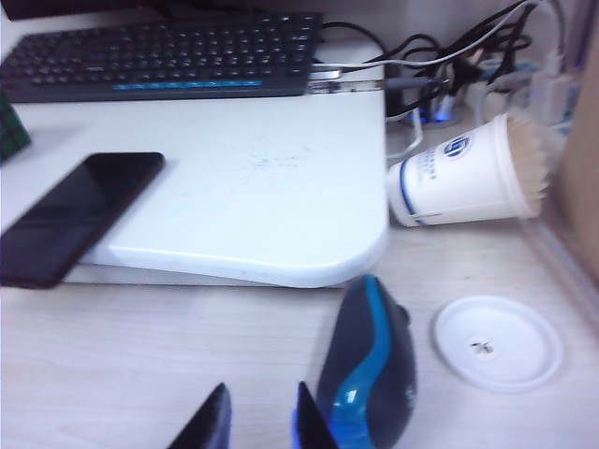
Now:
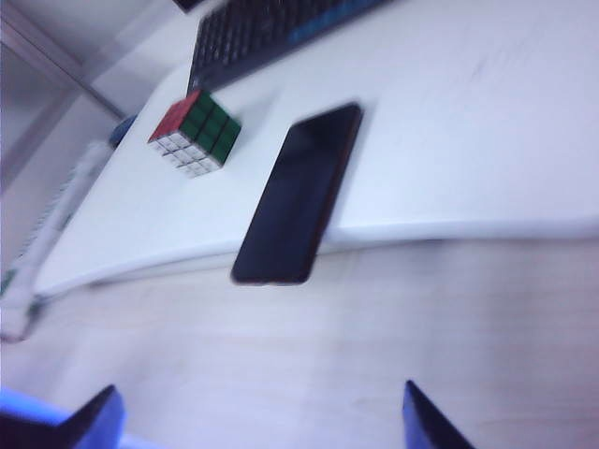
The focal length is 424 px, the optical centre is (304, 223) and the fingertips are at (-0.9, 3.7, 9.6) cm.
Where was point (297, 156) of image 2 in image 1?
[84, 181]
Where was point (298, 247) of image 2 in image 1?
[58, 254]
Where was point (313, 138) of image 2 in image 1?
[106, 169]
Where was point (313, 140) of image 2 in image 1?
[105, 170]
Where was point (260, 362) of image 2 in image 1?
out of view
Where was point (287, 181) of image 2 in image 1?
[67, 198]
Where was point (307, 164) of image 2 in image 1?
[93, 188]
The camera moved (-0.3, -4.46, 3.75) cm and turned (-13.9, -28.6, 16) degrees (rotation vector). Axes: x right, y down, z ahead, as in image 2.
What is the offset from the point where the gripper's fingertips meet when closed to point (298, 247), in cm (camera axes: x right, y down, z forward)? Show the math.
Same point in image 1: (58, 254)
Lens distortion: small
Corrected for the turn = (58, 254) rotated by (13.9, 28.6, -16) degrees = (293, 183)
Parallax in y = 183 - 247 = -64 px
Pixels from centre = 183 - 223 = -40 px
Depth = (focal length * move down - pixels from centre * move ahead) / parallax = (424 * (-4.46) - (-40) * 3.75) / (-64) = (-1891.04 - (-150)) / (-64) = -1741.04 / (-64) = 27.2 cm
Right of the camera = (x - centre x) * depth / focal length = (298 - 304) * 27.2 / 424 = -0.4 cm
Down from the camera = (y - centre y) * depth / focal length = (247 - 223) * 27.2 / 424 = 1.5 cm
Offset = (right, down, depth) - fingertips = (-0.4, 1.5, 27.2) - (-0.9, 3.7, 9.6) = (0.5, -2.2, 17.6) cm
Between the fingers? no
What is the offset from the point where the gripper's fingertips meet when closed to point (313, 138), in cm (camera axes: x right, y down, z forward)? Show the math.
Same point in image 1: (106, 169)
Lens distortion: small
Corrected for the turn = (106, 169) rotated by (13.9, 28.6, -16) degrees = (304, 96)
Parallax in y = 96 - 138 = -42 px
Pixels from centre = 96 - 223 = -127 px
Depth = (focal length * move down - pixels from centre * move ahead) / parallax = (424 * (-4.46) - (-127) * 3.75) / (-42) = (-1891.04 - (-476.25)) / (-42) = -1414.79 / (-42) = 33.7 cm
Right of the camera = (x - centre x) * depth / focal length = (313 - 304) * 33.7 / 424 = 0.7 cm
Down from the camera = (y - centre y) * depth / focal length = (138 - 223) * 33.7 / 424 = -6.8 cm
Offset = (right, down, depth) - fingertips = (0.7, -6.8, 33.7) - (-0.9, 3.7, 9.6) = (1.6, -10.5, 24.1) cm
Between the fingers? no
